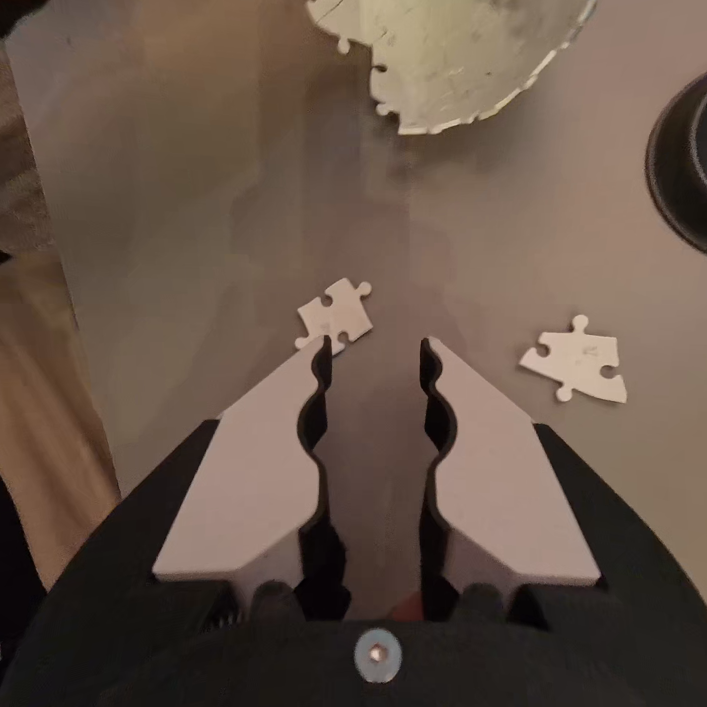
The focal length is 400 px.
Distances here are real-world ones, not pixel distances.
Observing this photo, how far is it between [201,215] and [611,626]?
0.223m

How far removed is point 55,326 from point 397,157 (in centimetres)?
20.2

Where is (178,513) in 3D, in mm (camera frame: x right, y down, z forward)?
(-31, 29, 72)

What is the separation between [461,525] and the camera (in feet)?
0.220

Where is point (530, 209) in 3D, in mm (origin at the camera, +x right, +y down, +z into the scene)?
(77, -61, 172)

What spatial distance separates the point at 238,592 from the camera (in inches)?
2.43

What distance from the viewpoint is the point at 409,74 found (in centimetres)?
19.0

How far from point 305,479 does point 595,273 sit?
14.8 cm

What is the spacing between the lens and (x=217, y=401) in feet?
0.620

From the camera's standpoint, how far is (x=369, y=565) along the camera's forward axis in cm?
15.8

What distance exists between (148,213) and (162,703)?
22.4 centimetres

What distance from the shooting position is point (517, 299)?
0.543 feet

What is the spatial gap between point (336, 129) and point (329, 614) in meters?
0.219

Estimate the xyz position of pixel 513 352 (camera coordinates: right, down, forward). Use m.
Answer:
(0.066, 0.000, 0.162)

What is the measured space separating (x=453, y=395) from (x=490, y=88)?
0.140 m

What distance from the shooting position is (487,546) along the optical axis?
0.063m

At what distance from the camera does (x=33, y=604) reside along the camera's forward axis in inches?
7.61

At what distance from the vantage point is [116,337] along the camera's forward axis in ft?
0.686
